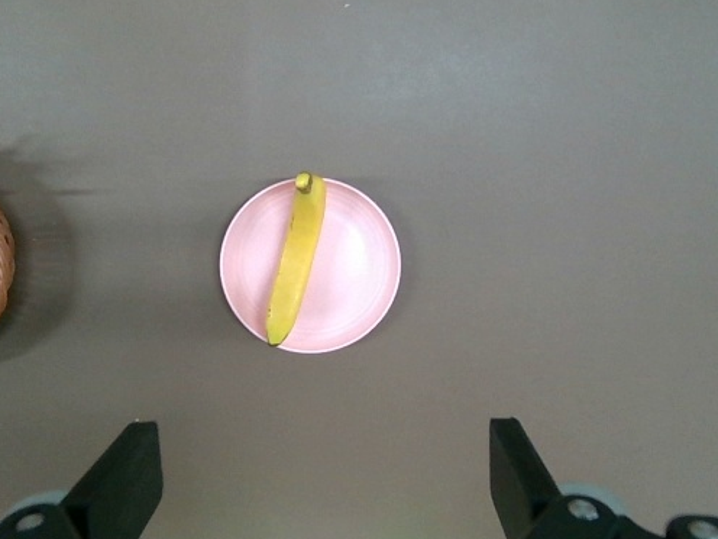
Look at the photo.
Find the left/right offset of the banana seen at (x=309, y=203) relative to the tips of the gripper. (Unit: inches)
Left: 1.6in
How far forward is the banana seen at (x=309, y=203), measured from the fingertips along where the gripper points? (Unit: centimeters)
43.6cm
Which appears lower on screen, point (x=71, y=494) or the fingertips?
Point (x=71, y=494)
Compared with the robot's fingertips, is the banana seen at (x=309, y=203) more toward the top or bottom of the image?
Top
